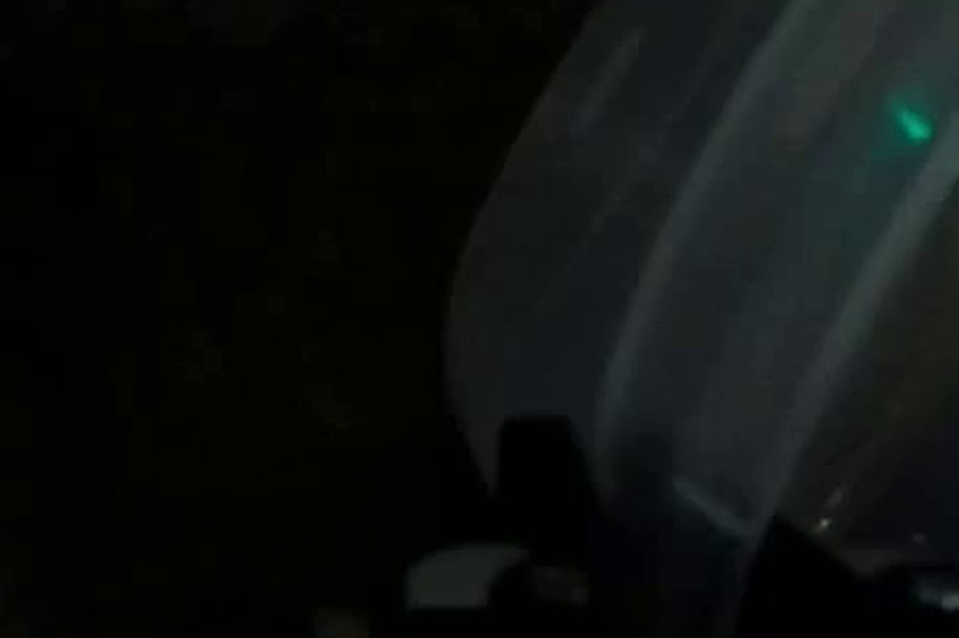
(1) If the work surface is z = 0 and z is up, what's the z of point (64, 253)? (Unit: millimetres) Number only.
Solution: 0
